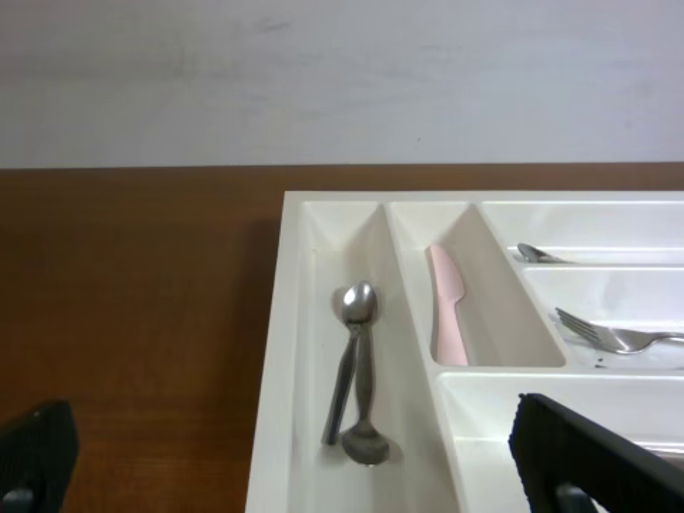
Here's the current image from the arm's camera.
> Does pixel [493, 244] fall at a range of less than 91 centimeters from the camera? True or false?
true
